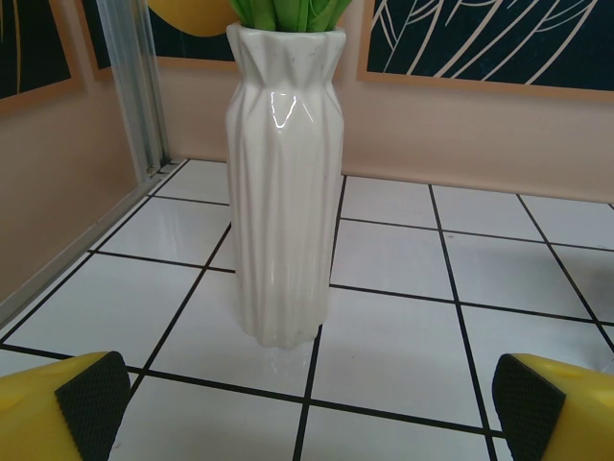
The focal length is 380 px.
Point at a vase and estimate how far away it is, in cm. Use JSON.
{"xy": [284, 119], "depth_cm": 16.3}
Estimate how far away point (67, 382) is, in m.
0.07
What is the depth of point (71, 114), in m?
0.38
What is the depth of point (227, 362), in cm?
23.5
